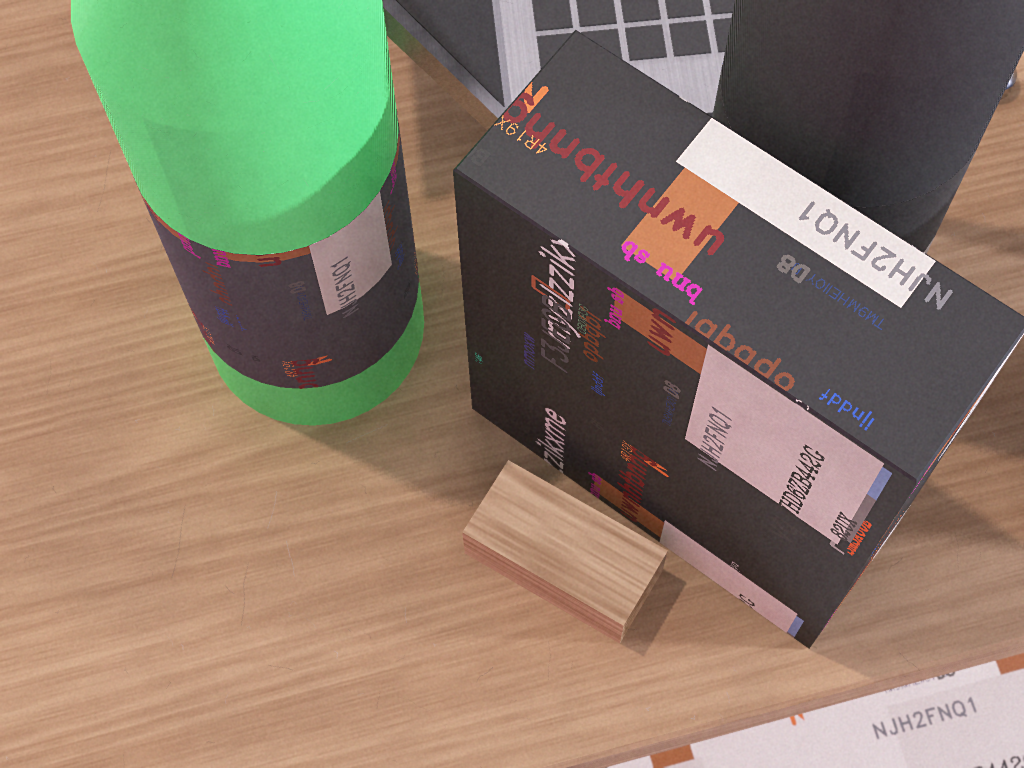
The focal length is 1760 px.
<question>At what distance from the camera does the block near x=564, y=551 appear? I need it in meters. Number only.</question>
<answer>0.651</answer>
<question>the depth at the spot at pixel x=534, y=336? I need it in meters. Number only.</question>
<answer>0.587</answer>
<question>I'd like to know the distance between the block near x=564, y=551 and the box near x=710, y=334. I need it in meters. Number only.</question>
<answer>0.175</answer>
<question>What's the camera's distance to the box near x=710, y=334? I need it in meters. Number only.</question>
<answer>0.497</answer>
<question>Give me the range from the camera to the spot at pixel x=578, y=505. I need it in meters. Number only.</question>
<answer>0.658</answer>
